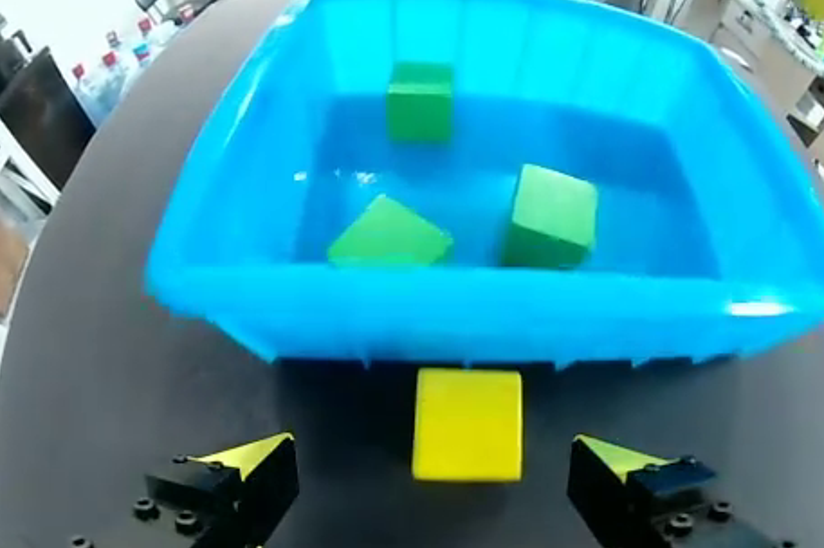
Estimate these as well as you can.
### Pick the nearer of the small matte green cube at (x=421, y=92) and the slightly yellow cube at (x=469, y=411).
The slightly yellow cube.

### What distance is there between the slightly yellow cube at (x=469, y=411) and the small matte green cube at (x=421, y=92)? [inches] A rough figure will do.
Around 5 in.

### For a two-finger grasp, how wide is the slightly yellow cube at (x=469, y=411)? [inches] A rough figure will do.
Around 1 in.

